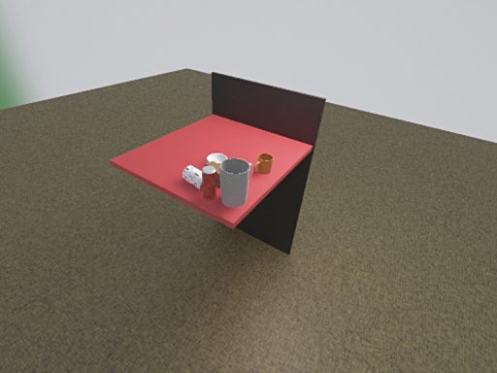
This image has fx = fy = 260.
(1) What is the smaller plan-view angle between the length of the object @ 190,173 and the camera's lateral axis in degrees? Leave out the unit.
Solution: 41
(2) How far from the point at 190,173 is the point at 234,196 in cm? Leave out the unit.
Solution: 23.4
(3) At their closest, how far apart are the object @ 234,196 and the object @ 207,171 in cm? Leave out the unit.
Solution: 1.7
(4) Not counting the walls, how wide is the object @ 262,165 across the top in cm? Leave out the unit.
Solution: 6.9
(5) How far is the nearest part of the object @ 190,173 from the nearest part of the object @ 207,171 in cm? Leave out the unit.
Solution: 1.3
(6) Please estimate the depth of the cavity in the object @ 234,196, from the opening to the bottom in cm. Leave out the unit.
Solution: 15.4
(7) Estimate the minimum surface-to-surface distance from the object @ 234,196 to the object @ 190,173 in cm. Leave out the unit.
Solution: 6.8
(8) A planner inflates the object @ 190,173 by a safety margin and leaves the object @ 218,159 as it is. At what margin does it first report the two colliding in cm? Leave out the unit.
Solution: 9.4
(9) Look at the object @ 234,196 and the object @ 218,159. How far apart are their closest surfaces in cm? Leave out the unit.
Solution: 17.7
